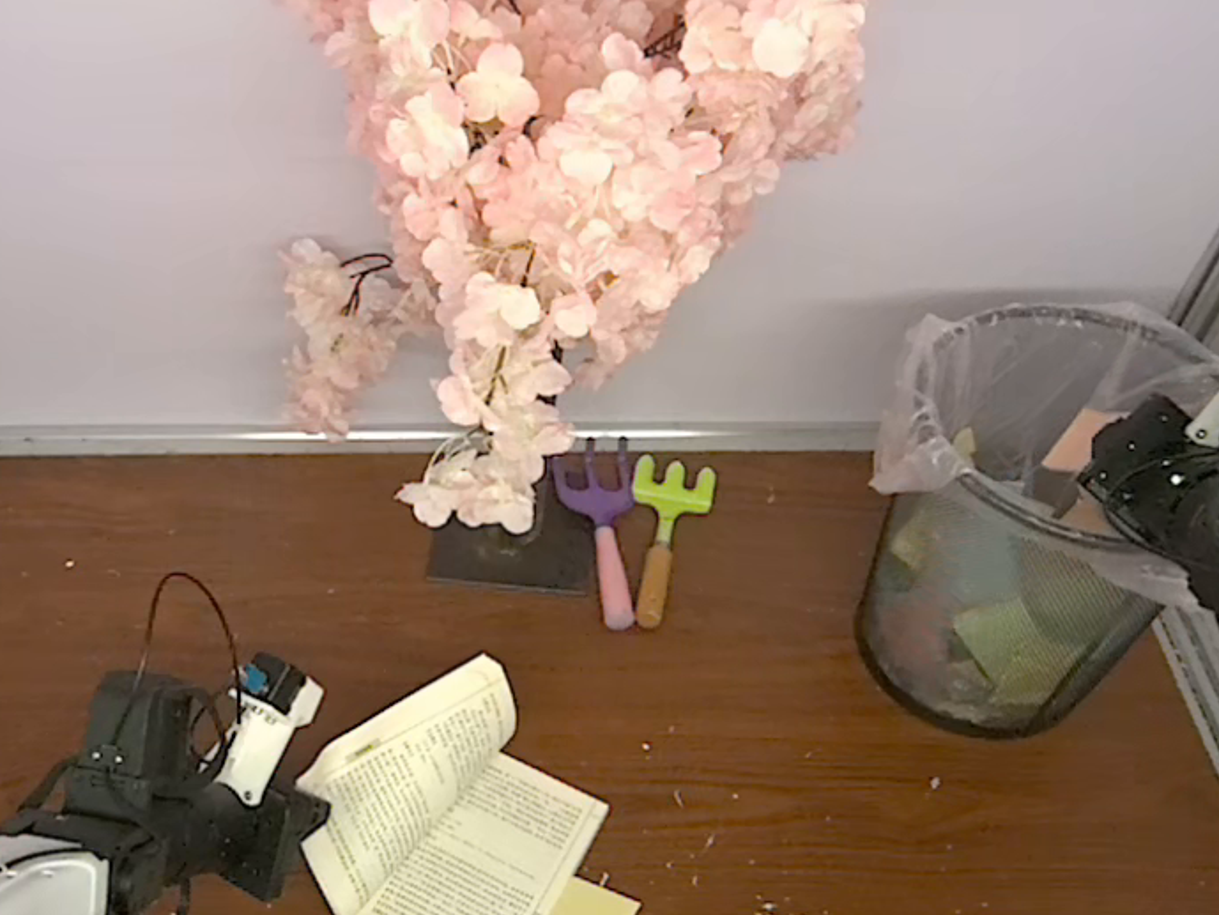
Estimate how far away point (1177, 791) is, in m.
0.994
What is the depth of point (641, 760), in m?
1.014
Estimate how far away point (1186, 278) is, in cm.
111.5
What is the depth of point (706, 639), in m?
1.093
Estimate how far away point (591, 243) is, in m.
0.651
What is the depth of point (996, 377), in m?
0.980
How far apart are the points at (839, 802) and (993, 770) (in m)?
0.127
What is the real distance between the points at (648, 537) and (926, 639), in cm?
27.2
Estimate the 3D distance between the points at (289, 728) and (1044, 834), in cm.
58.6
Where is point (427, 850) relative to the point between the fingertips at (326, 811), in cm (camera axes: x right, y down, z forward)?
7.2, 3.6, 3.5
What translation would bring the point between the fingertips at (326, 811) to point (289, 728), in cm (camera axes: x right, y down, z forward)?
-1.7, -7.0, -7.8
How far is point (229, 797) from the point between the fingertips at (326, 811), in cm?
11.6
